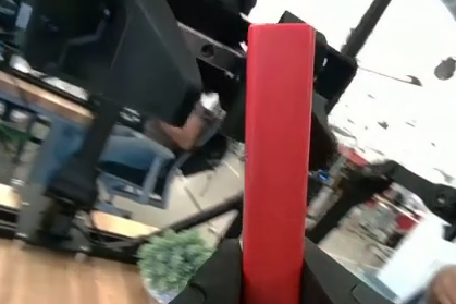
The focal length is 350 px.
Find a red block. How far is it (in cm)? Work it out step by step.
Location: (280, 41)
Edge pixels: (244, 205), (305, 207)
Apparent size = √((305 − 244)² + (207 − 205)²) = 61 px
Physical size ≈ 1.4 cm
Distance = focal length × physical size / apparent size = 350 × 1.4 / 61 = 8.0 cm
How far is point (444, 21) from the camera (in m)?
3.330
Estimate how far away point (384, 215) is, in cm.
431.6
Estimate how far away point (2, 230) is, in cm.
58.9
